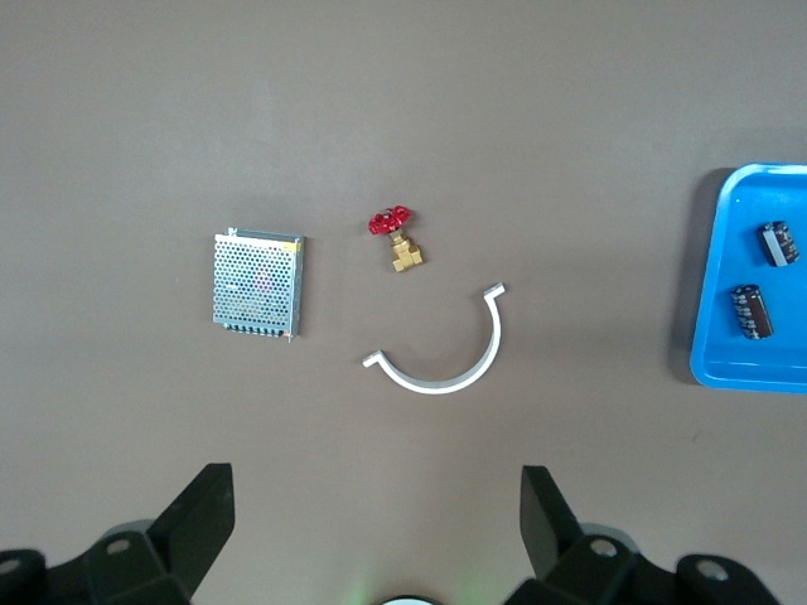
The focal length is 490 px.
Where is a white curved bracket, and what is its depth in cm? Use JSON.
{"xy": [438, 387], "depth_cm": 62.3}
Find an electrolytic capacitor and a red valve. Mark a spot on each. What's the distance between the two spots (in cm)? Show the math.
Electrolytic capacitor: pixel (749, 305), depth ~ 56.9 cm
Red valve: pixel (387, 221), depth ~ 56.5 cm
Difference across the image ~ 43.6 cm
Depth difference = 56.9 - 56.5 = 0.4 cm
Distance = sqrt(difference across the image**2 + depth difference**2) = sqrt(43.6**2 + 0.4**2) = 43.6 cm
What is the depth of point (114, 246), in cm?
63.0
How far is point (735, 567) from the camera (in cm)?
9.7
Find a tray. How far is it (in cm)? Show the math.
Pixel: (760, 194)
Opposite edges: (748, 165), (748, 390)
Apparent span = 390 - 165 = 225 px
Actual span ~ 26.5 cm
Distance from the camera = focal length * actual span / apparent span = 490 * 26.5 / 225 = 57.7 cm
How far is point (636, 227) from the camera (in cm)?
58.4
